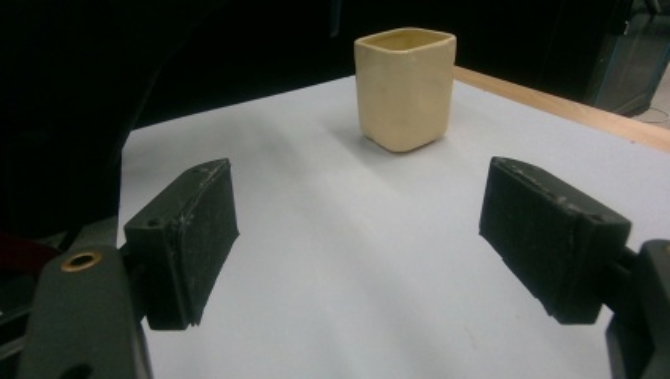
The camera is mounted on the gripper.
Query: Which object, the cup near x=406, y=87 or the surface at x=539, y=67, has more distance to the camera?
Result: The surface at x=539, y=67 is the farther one.
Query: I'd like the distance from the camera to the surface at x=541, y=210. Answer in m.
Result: The surface at x=541, y=210 sits about 0.081 metres away.
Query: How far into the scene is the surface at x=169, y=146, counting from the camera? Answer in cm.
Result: About 46.1 centimetres.
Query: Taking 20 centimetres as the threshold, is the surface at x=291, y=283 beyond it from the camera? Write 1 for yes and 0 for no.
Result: 1
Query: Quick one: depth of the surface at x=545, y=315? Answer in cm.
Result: 20.7 centimetres.
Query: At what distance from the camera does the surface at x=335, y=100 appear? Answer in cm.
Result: Depth: 53.5 centimetres.
